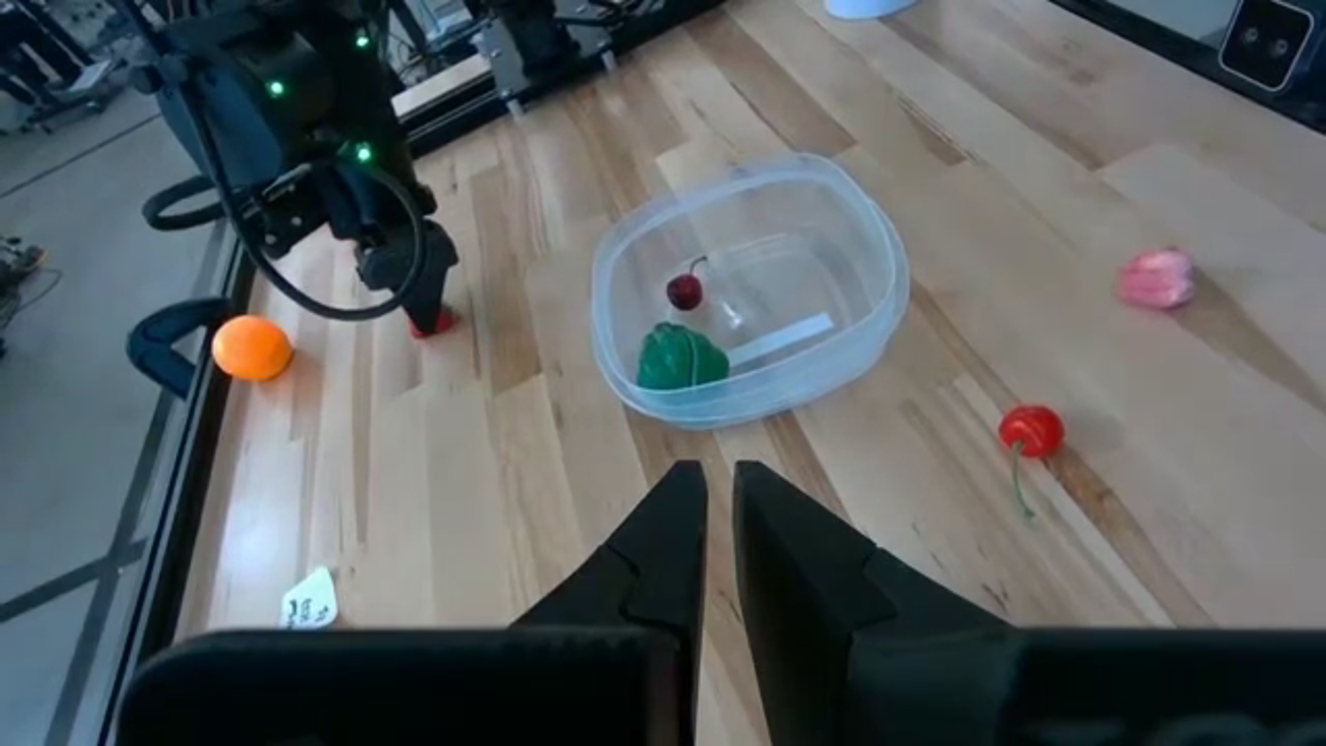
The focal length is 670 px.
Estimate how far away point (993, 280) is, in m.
0.364
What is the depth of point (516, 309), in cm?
48.8
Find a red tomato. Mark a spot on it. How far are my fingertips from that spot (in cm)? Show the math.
Where the fingertips would meet: pixel (730, 496), depth ≈ 11.0 cm
Red tomato: pixel (1032, 425), depth ≈ 29.2 cm
Forward = object depth − fingertip depth = 29.2 − 11.0 = 18.2 cm
Right of the fingertips ≈ 14.9 cm
Down from the fingertips ≈ 0.1 cm
Distance = √(forward² + right² + down²) = √(18.2² + 14.9² + 0.1²) = 23.5 cm
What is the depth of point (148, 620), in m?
0.402
